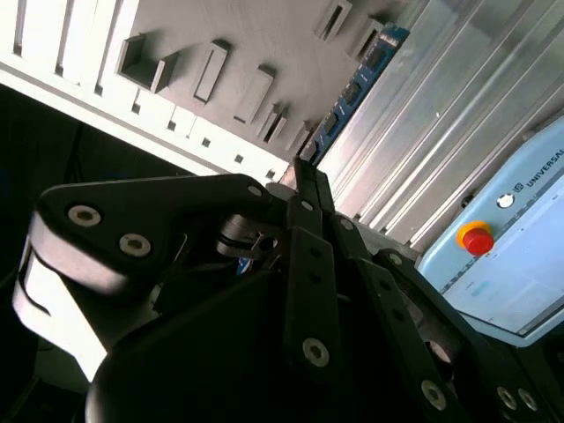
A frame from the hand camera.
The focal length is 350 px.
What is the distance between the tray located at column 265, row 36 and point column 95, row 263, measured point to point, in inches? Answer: About 11.9 inches.
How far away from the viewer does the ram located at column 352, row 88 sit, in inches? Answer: About 6.3 inches.
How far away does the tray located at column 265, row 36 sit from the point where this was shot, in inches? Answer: About 12.5 inches.
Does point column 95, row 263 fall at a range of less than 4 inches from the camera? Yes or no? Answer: Yes.
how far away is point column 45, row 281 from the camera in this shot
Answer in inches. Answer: About 2.9 inches.
